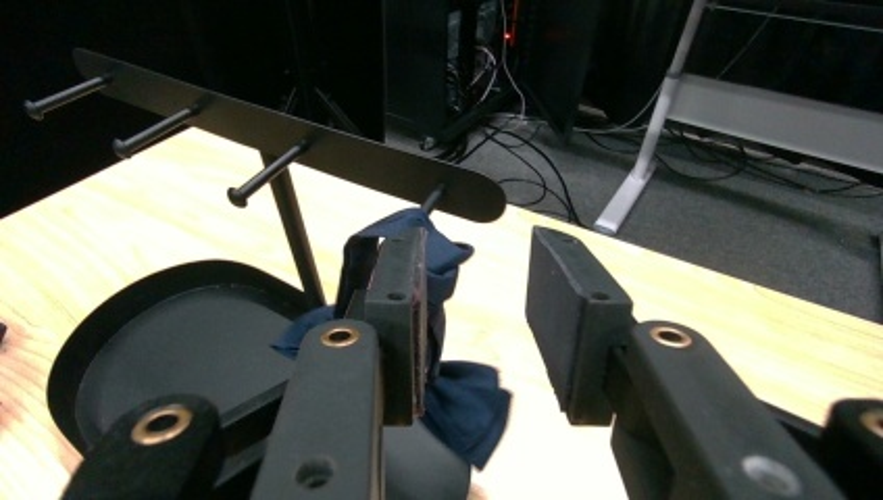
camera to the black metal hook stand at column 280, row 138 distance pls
From where the picture was taken, the black metal hook stand at column 280, row 138 is about 19.9 centimeters away.
